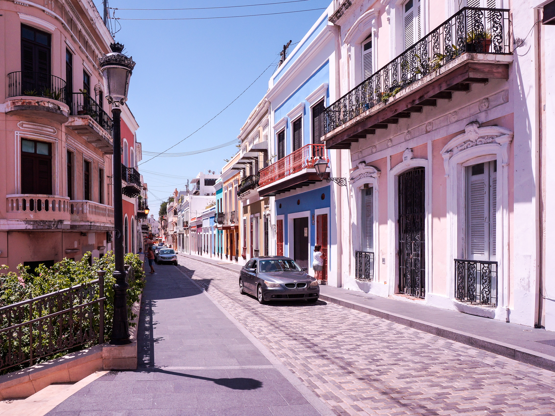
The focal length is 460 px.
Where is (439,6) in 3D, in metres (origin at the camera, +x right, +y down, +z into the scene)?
(3.90, -4.86, 11.03)

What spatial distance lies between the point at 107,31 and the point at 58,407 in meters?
19.7

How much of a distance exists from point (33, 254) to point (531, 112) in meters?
13.9

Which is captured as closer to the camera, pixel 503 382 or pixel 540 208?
pixel 503 382

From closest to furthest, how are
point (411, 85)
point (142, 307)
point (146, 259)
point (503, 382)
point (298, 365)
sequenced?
point (503, 382) < point (298, 365) < point (411, 85) < point (142, 307) < point (146, 259)

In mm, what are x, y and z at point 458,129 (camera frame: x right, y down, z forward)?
(4085, -1774, 10357)

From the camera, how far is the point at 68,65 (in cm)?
1646

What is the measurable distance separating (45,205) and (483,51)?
12.6 meters

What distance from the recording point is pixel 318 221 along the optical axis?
19.0m

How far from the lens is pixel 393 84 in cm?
1219

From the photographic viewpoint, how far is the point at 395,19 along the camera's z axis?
12993 millimetres

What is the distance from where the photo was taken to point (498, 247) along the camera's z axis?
9107mm

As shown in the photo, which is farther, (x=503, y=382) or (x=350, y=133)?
(x=350, y=133)

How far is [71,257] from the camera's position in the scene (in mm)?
16383

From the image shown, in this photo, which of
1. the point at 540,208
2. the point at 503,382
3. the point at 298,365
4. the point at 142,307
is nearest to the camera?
the point at 503,382

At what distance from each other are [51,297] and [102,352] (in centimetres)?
100

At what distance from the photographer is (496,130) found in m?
9.08

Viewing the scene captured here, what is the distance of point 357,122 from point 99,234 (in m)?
12.7

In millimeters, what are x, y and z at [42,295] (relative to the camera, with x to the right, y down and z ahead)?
(-3224, 1198, 6436)

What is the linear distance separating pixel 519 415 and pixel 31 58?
51.0 feet

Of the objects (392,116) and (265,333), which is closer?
(265,333)

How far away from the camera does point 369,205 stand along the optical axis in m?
15.1

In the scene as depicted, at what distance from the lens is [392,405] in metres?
4.85
